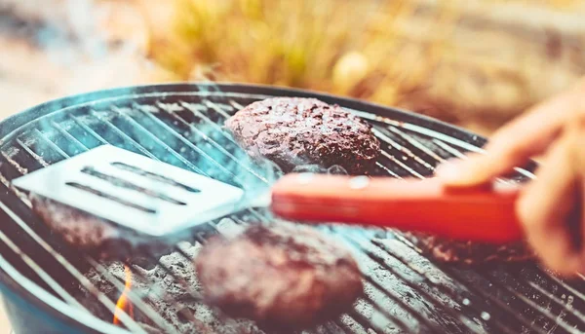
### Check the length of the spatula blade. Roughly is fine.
At its longest, the spatula blade measures roughly 13 centimeters.

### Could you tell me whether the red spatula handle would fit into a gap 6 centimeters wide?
yes

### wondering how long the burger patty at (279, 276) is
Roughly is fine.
The estimate for the length of the burger patty at (279, 276) is 9 centimeters.

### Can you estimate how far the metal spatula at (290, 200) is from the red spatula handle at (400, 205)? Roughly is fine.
The Euclidean distance from the red spatula handle at (400, 205) to the metal spatula at (290, 200) measures 6 centimeters.

